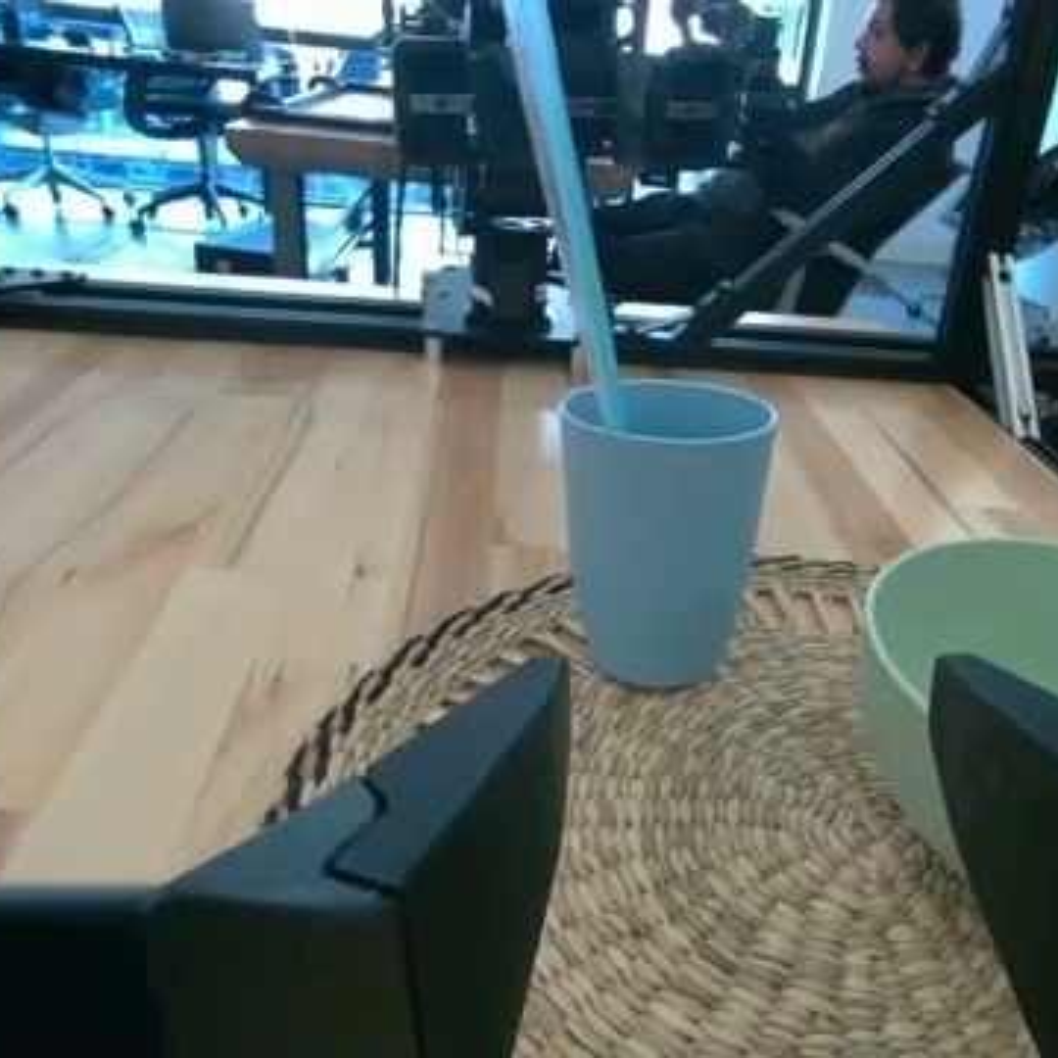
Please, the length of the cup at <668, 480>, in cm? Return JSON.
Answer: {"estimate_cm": 11.6}
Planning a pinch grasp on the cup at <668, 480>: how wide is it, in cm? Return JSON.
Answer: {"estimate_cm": 6.8}
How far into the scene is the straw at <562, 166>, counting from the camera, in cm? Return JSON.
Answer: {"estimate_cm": 28.1}
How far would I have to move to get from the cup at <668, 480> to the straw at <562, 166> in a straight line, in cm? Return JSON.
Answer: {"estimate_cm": 10.3}
